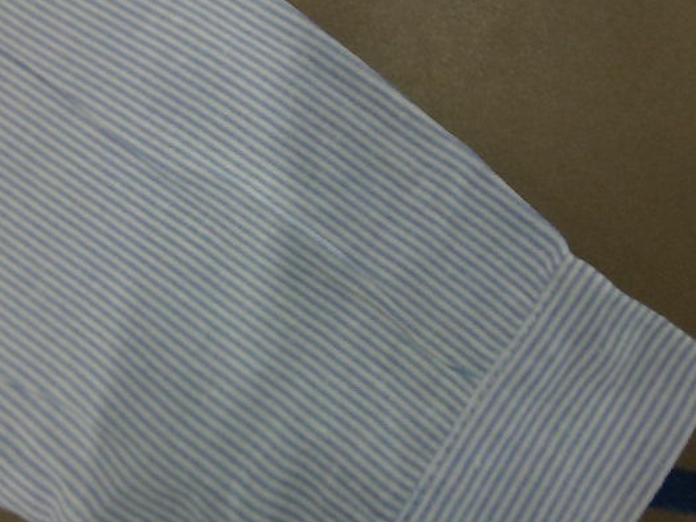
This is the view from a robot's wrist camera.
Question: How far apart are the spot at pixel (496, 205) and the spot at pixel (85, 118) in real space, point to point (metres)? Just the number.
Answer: 0.103

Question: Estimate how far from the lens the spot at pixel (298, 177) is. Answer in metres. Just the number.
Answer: 0.148

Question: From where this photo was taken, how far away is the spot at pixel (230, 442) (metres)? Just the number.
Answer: 0.145

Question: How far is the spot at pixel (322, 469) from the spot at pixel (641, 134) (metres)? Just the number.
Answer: 0.108

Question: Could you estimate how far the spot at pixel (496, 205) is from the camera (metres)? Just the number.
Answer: 0.144

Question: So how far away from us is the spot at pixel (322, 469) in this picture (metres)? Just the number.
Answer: 0.143

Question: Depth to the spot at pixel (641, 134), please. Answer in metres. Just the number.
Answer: 0.142

